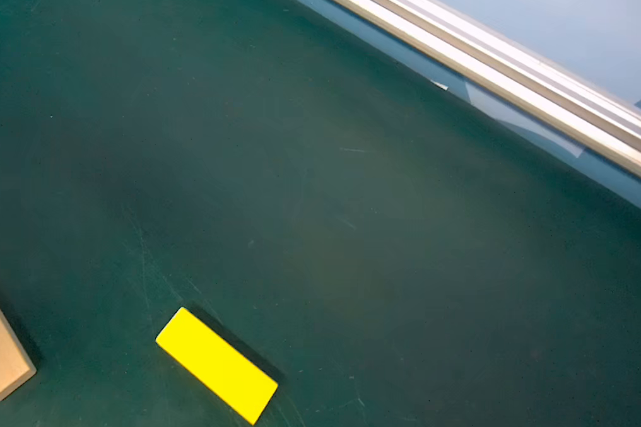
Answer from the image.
Looking at this picture, how long is the yellow block at (189,341)? Measure in cm. Roughly is fine.
~9 centimeters.

